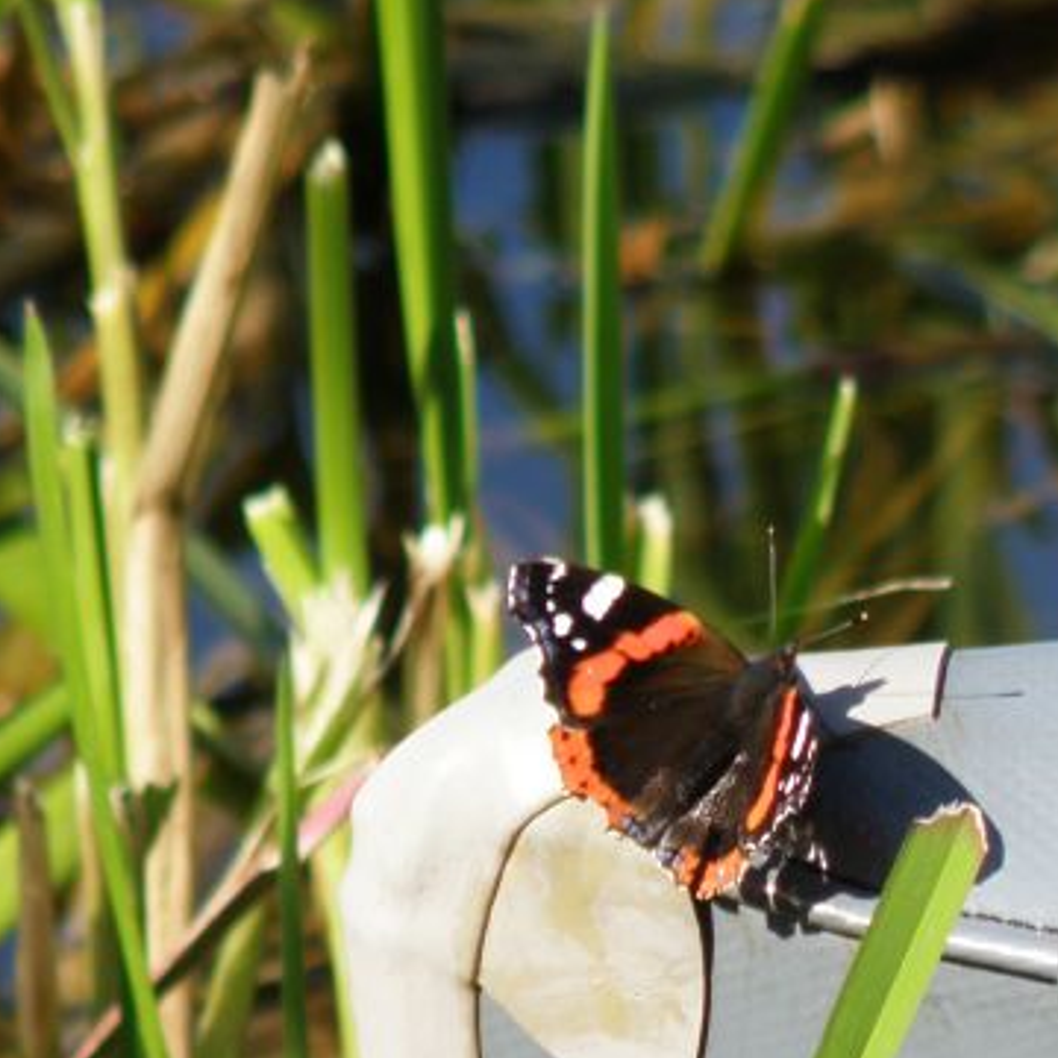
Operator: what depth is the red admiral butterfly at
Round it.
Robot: About 0.67 meters.
